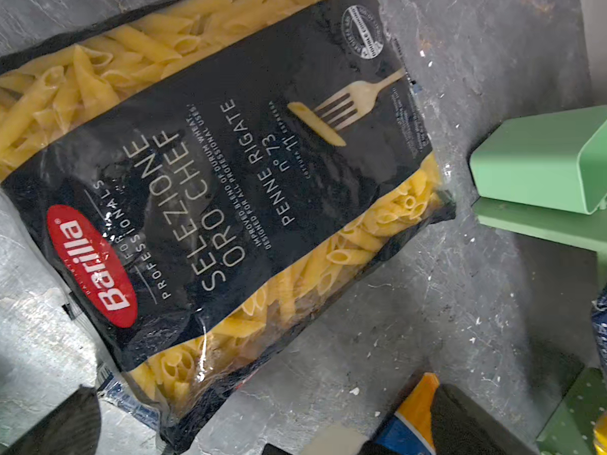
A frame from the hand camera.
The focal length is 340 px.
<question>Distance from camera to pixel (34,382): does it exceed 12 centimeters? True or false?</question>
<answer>True.</answer>
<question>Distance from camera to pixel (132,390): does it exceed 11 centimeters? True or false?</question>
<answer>True.</answer>
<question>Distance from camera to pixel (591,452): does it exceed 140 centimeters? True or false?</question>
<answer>False.</answer>
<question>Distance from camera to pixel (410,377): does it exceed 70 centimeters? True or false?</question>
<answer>False.</answer>
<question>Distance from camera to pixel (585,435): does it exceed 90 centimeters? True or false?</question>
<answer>False.</answer>
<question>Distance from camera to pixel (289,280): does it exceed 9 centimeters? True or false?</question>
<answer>True.</answer>
